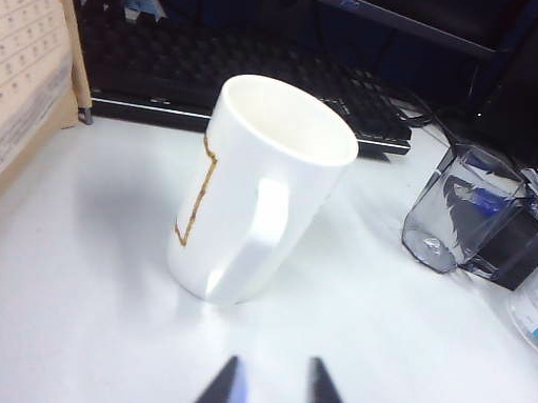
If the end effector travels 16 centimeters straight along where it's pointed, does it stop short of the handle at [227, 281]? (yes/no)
No
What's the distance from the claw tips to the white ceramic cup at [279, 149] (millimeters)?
Around 146 millimeters
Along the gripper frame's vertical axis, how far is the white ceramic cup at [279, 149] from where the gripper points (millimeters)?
Down by 23 millimeters
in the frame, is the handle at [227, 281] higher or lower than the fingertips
Higher
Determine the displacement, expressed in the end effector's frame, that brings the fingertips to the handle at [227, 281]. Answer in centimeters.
Left by 4.1 centimeters, down by 9.0 centimeters, forward by 12.4 centimeters
